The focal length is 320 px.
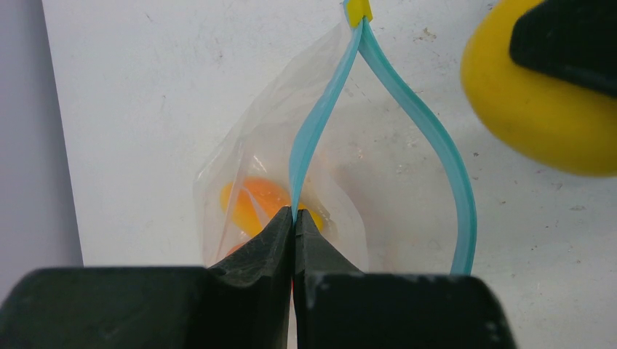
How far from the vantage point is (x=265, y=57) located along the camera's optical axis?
0.369m

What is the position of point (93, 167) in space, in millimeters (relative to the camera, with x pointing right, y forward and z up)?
(-310, 453, 16)

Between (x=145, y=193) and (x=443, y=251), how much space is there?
0.373 meters

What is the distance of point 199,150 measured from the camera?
1.297 ft

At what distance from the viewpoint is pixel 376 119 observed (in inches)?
12.83

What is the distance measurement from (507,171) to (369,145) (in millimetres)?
129

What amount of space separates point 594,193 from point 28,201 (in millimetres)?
652

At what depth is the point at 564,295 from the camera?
0.885 feet

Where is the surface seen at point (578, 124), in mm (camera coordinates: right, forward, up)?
(77, 88, 15)

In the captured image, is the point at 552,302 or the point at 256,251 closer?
the point at 256,251

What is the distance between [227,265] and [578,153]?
4.15 inches

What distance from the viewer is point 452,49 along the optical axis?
304 millimetres

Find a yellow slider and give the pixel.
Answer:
[358,11]

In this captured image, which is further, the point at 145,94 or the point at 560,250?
the point at 145,94

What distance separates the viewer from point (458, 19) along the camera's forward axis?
30.3cm

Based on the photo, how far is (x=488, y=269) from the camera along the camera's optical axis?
0.289 m

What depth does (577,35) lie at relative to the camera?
0.236 ft

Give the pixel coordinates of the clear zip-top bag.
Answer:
(247, 153)

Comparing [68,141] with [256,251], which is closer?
[256,251]
